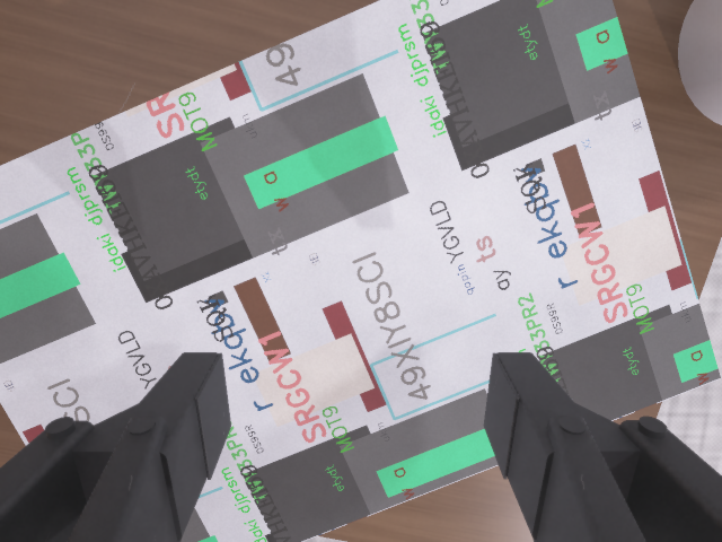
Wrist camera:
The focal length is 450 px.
how far away is the book at [357, 253] from the camera in this shot
I need it in cm. A rough figure will do. Just the number. 15
Say the depth of pixel [513, 46]. I need it in cm. A rough figure will do. Just the number. 14
Report the depth value at pixel [260, 388]. I need it in cm. A rough figure will do. Just the number. 16
depth of pixel [232, 281]
I need it in cm. A rough figure will do. Just the number. 15
What is the distance between pixel [513, 46] and the book at [357, 253], measured point to point? I need it in cm. A rough figure will do. Just the number. 8
Tell me if pixel [183, 171] is nearer to the camera than 24 cm. Reply YES or NO. YES
From this vantage point, how far off is pixel [384, 351]? I need it in cm. A rough figure will do. Just the number. 16
What distance is there between pixel [384, 351] and pixel [535, 81]? I need it in cm. A rough figure will do. Just the number. 10
